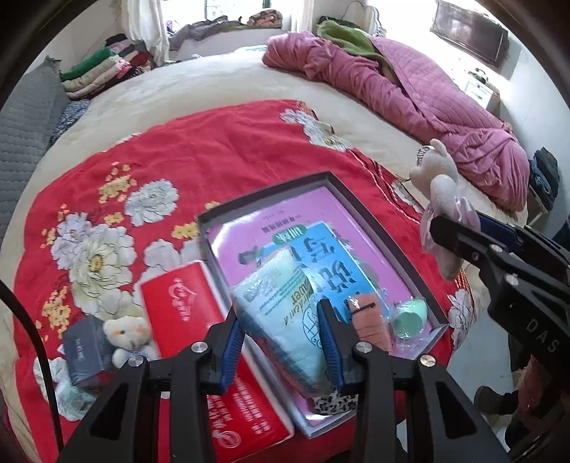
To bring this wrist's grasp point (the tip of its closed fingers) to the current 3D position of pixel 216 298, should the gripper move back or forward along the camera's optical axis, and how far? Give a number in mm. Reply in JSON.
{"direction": "forward", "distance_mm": 53}

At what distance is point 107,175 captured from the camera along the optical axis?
359mm

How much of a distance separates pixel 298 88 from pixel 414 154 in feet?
1.572

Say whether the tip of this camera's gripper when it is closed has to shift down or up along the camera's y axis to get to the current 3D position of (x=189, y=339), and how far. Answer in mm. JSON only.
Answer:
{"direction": "down", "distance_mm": 38}

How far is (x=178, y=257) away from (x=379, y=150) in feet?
1.623

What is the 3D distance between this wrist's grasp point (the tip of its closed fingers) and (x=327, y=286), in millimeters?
152

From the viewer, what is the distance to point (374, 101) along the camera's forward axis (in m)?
0.565

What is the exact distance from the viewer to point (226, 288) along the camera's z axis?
0.846 ft

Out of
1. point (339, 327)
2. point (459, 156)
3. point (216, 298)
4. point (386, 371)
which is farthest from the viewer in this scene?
point (459, 156)

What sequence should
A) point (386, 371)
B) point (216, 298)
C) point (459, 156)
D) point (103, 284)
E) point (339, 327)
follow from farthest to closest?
point (459, 156) → point (103, 284) → point (216, 298) → point (339, 327) → point (386, 371)

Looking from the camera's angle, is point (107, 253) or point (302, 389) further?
point (107, 253)

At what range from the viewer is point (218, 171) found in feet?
1.227

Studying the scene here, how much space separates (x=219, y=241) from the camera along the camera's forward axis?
29.3 centimetres

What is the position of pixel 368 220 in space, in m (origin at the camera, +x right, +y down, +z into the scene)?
(0.128, -0.043, 0.309)

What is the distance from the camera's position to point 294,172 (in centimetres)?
38.0

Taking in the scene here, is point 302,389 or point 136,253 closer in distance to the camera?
point 302,389

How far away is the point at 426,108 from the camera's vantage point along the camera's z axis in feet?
1.524

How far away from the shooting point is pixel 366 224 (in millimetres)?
315

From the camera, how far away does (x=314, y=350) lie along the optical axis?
0.096m

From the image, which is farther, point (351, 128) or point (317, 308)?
point (351, 128)

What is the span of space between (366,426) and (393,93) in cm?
80.5

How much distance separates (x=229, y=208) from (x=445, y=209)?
0.876 ft

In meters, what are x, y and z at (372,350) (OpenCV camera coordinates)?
(0.034, 0.038, 0.071)

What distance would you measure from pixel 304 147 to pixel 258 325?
0.390m

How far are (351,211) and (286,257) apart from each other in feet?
0.832

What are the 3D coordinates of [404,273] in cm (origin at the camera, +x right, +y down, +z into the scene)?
(17.2, 3.5, 27.5)

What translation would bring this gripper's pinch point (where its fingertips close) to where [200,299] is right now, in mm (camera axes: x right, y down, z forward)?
(-70, 8, 45)
